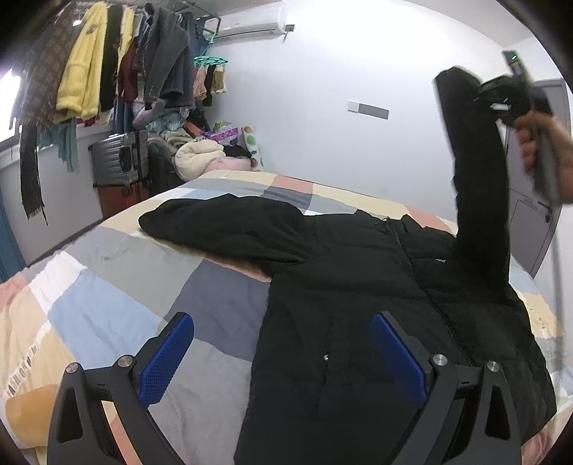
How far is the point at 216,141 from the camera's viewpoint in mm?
1699

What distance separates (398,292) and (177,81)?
1637mm

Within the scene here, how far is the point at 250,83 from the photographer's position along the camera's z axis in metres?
1.60

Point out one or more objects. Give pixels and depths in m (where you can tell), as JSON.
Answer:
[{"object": "raised sleeve", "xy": [476, 200]}, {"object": "grey suitcase", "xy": [118, 161], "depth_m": 1.229}, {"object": "grey door", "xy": [541, 222]}, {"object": "large black puffer jacket", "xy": [376, 304], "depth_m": 0.318}, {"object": "patchwork cover", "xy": [118, 286], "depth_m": 0.328}]

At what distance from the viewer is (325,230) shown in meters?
0.52

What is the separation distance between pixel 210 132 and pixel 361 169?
1.39m

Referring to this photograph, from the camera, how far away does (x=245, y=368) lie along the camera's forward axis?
0.816 ft

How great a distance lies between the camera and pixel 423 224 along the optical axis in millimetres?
758

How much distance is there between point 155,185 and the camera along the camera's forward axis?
1585 millimetres

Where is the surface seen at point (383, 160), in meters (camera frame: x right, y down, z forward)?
(0.847, -0.762, 1.638)

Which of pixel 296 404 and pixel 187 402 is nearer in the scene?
pixel 296 404

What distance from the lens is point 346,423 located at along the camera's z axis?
5.99 inches

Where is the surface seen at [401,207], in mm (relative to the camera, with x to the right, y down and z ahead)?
(537, -193, 894)

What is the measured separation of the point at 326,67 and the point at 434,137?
43.59 inches

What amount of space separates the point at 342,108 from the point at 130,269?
1.87m

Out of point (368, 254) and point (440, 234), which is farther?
point (440, 234)

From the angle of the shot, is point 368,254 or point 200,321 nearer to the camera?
point 200,321

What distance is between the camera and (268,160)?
1942 mm
